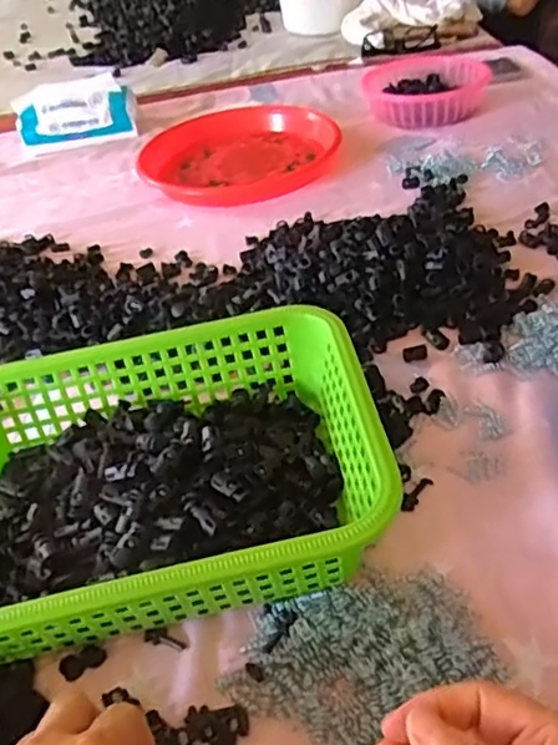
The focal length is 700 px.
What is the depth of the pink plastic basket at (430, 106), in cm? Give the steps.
Edge pixels: (361, 88), (491, 79)
True span ≈ 18.2 cm
Apparent span = √((491 − 361)² + (88 − 79)²) = 130 px
Depth = focal length × true span / apparent span = 700 × 18.2 / 130 = 98.0 cm
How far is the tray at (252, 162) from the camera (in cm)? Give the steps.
Edge pixels: (136, 173), (341, 132)
True span ≈ 26.7 cm
Apparent span = √((341 − 136)² + (173 − 132)²) = 209 px
Depth = focal length × true span / apparent span = 700 × 26.7 / 209 = 89.4 cm
